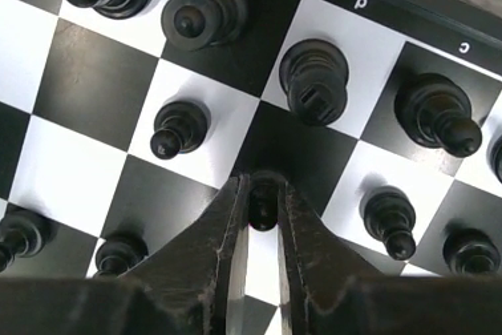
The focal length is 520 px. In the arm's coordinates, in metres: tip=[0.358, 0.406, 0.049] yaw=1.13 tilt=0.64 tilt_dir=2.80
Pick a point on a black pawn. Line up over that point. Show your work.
Black pawn: pixel (263, 202)
Going straight down, the gripper lands at: (261, 195)
Offset right in the image ≈ 0.001 m
Offset up in the image ≈ 0.003 m
Image right, in the arm's axes = (cos(yaw), sin(yaw)) = (cos(1.13), sin(1.13)) = (0.427, 0.904)
Image up, in the arm's axes = (-sin(yaw), cos(yaw)) = (-0.904, 0.427)
Move = offset right * image right + offset up * image up = 0.001 * (0.427, 0.904) + 0.003 * (-0.904, 0.427) = (-0.002, 0.002) m
Goal = tip + move = (0.358, 0.406) + (-0.002, 0.002) = (0.356, 0.408) m
Length of the move = sqrt((-0.002)^2 + 0.002^2) = 0.003 m
Lined up before the move (within 0.02 m)? 0.003 < 0.02, so yes
